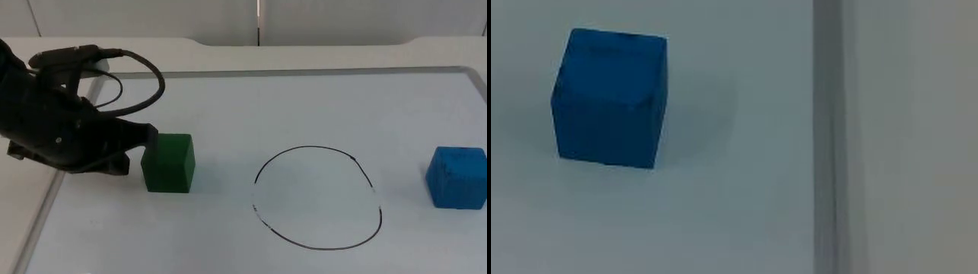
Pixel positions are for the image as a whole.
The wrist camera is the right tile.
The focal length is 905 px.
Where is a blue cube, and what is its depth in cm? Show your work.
Pixel: (609, 99)
Edges: (602, 163), (616, 33)
Apparent span = √((616 - 602)² + (163 - 33)²) = 131 px
True span ≈ 6.6 cm
Distance from the camera = focal length × true span / apparent span = 905 × 6.6 / 131 = 45.6 cm
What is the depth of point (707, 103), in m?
0.49
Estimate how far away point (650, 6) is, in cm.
54.1
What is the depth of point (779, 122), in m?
0.48
